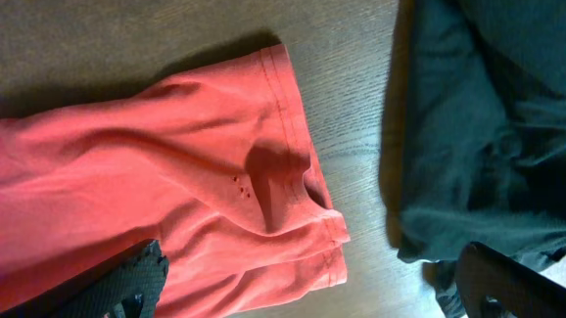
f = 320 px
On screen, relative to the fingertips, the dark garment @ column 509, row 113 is higher.
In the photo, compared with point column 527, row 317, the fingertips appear higher.
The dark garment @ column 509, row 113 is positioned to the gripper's right.
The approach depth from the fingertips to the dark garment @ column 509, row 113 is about 12.6 centimetres.
